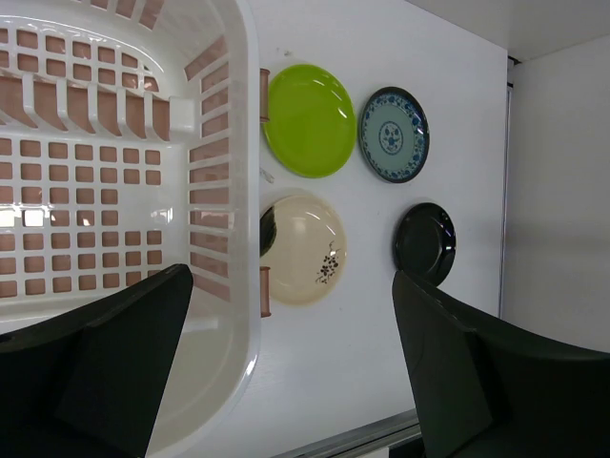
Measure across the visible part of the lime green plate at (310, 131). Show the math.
Physical size ≈ 15.0 cm
Edge pixels: (310, 65), (310, 176)
Size in the image = 176 − 65 = 111 px
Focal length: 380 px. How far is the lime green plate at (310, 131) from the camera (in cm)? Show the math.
Depth = focal length × physical size ÷ size in the image = 380 × 15.0 ÷ 111 = 51.4 cm
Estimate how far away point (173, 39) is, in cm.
37.5
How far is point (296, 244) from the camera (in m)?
0.515
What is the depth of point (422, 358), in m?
0.111
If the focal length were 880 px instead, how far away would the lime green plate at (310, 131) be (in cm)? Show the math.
Depth = focal length × physical size ÷ size in the image = 880 × 15.0 ÷ 111 = 118.9 cm
